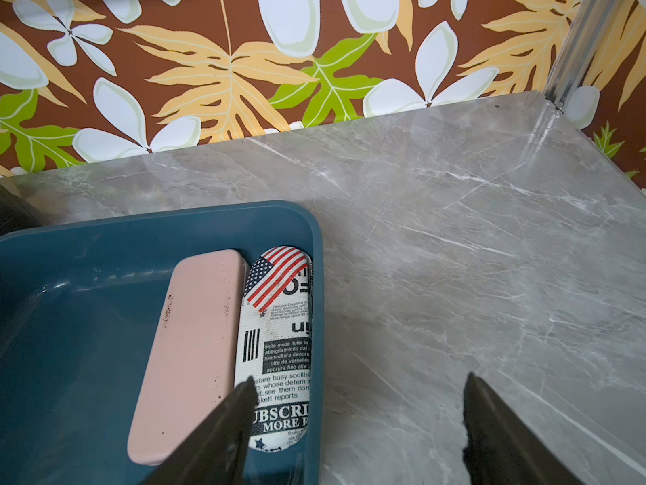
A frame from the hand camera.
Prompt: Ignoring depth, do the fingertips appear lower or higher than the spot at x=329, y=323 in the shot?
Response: lower

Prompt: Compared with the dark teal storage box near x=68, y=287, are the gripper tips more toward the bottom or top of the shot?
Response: bottom

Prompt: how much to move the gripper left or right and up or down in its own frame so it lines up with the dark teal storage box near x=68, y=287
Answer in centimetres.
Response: 32 left, 9 down

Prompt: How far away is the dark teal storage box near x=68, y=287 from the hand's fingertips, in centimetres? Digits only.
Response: 38

